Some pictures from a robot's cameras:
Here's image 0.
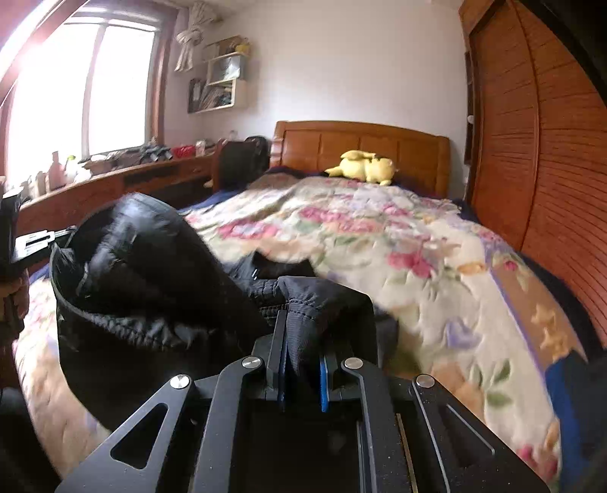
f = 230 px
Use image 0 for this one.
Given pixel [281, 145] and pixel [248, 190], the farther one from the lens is pixel [281, 145].
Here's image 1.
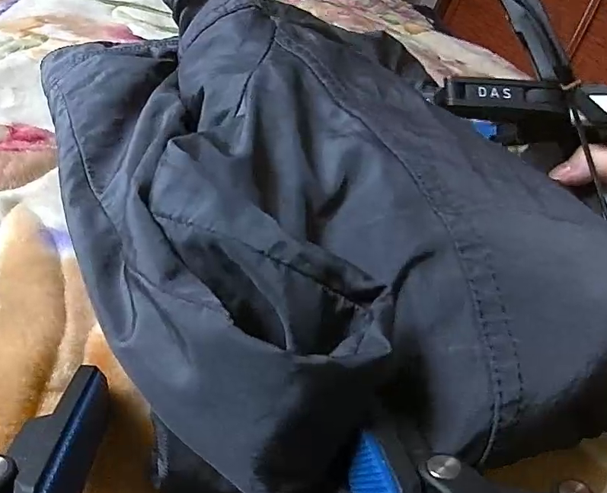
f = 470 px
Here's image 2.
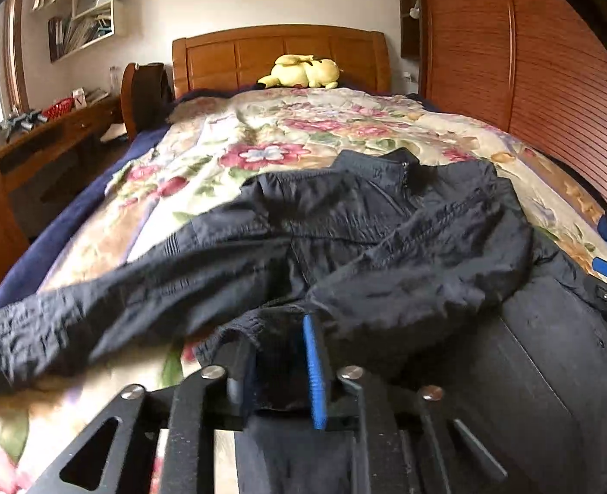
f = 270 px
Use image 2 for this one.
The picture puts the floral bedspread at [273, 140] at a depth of 65 centimeters.
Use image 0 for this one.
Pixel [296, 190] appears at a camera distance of 136 centimeters.
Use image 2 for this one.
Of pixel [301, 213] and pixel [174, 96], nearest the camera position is pixel [301, 213].
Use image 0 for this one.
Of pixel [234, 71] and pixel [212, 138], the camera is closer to pixel [234, 71].
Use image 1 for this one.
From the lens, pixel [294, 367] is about 8 centimeters away.
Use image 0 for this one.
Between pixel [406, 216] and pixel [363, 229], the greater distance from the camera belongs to pixel [406, 216].
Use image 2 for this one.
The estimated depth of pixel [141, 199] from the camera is 41 centimeters.
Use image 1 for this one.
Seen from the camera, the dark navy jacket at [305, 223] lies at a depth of 12 centimeters.
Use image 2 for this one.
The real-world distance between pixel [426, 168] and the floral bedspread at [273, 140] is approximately 39 centimeters.
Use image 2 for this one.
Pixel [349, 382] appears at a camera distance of 7 centimeters.
